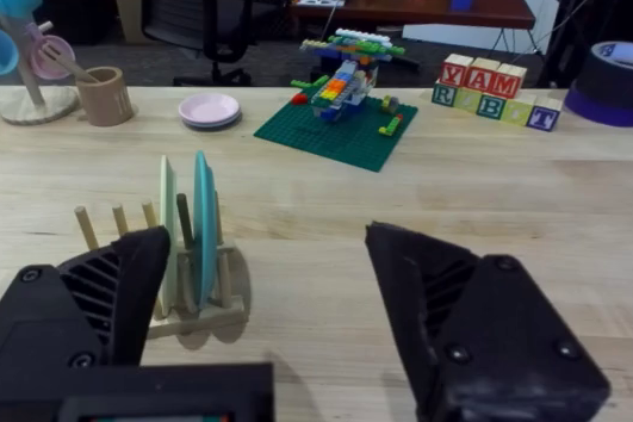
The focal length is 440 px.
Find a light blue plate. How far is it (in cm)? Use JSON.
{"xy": [205, 219], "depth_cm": 27.6}
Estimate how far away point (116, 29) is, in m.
3.306
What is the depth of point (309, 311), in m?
0.340
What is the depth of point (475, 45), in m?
2.727
